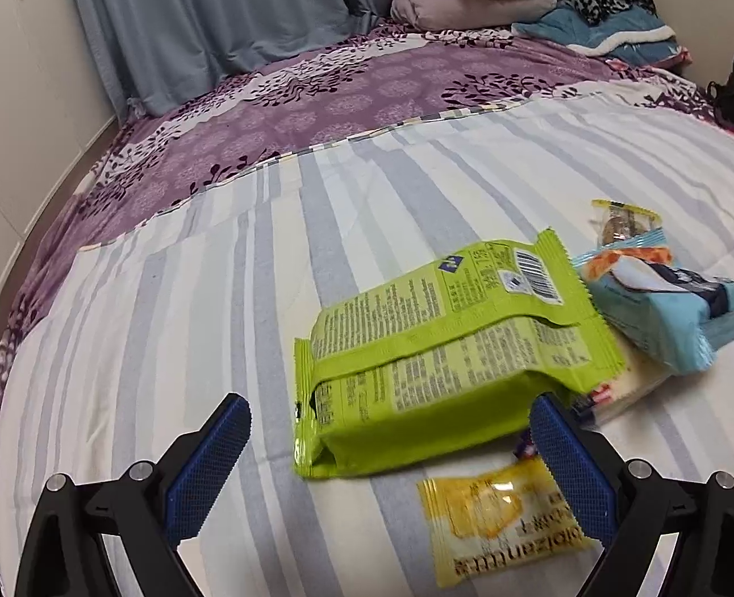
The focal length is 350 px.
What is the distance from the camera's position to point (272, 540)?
14.1 cm

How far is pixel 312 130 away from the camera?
1.902 feet

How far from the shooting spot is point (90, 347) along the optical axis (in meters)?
0.273

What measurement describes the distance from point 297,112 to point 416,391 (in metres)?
0.698

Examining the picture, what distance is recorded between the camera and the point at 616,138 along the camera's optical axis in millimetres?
293

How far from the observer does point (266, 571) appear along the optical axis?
0.131 m

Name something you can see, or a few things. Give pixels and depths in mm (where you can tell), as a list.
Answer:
- small yellow packet (505,524): 116 mm
- light blue pack (670,314): 99 mm
- clear packet (624,223)
- lime-green bag (448,348): 123 mm

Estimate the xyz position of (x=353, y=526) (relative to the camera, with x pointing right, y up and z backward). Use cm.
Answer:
(-0.8, -10.7, -14.0)

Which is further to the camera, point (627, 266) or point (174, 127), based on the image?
point (174, 127)

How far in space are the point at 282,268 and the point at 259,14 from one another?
1.237m

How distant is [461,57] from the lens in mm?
729

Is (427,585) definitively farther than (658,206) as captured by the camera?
No

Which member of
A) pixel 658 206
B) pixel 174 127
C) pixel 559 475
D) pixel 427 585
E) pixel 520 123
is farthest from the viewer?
pixel 174 127

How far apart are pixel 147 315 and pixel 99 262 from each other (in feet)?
1.087

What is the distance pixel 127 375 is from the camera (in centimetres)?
23.4

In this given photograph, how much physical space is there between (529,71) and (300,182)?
0.625 meters

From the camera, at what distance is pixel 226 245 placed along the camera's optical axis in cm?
31.2

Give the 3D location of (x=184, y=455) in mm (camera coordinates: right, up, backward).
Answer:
(-49, -41, -77)
